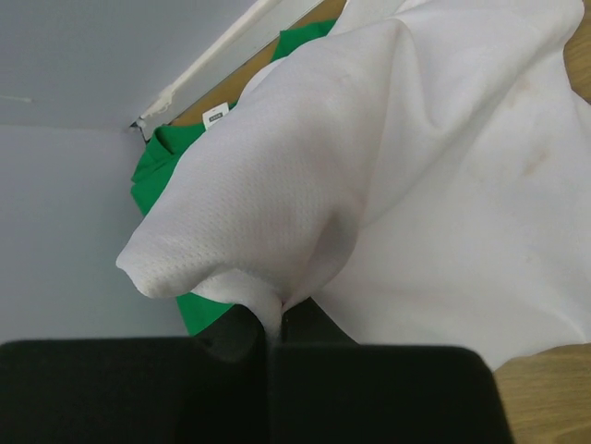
Q1. Which one's nearer, the point at (313,34) or the point at (388,47)?
(a) the point at (388,47)
(b) the point at (313,34)
A1. a

Q2. I wonder if the point at (89,252) is further away from the camera than the point at (433,33).
(a) Yes
(b) No
A2. a

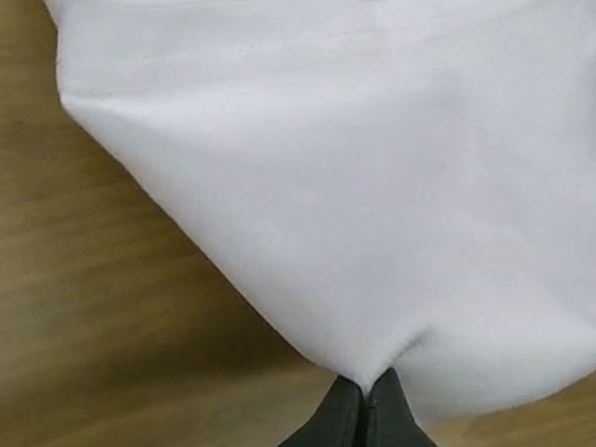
Q3. Which one's nearer, the point at (11,405) or the point at (385,68)?
(a) the point at (11,405)
(b) the point at (385,68)
A3. a

Q4. I wonder if the point at (366,378) is further away from the camera than the point at (291,229).
(a) Yes
(b) No
A4. b

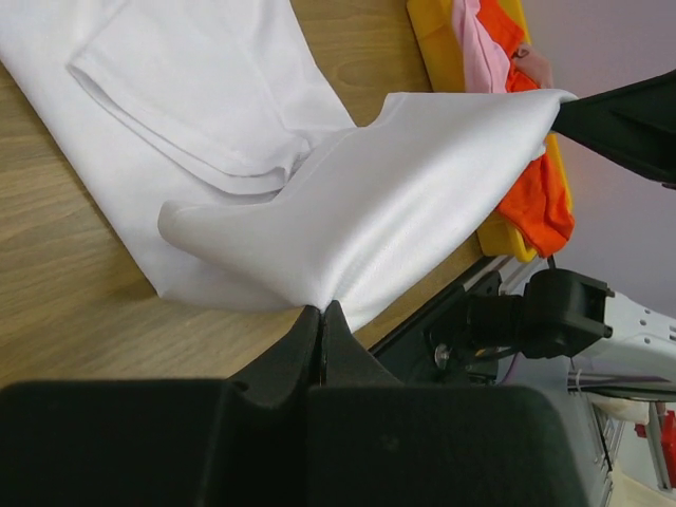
Q5. Which one's nearer, the point at (192,101) or the point at (523,410)?
(a) the point at (523,410)
(b) the point at (192,101)
A5. a

Q6. I wonder if the point at (578,160) is further away from the camera than the point at (30,356).
(a) Yes
(b) No
A6. a

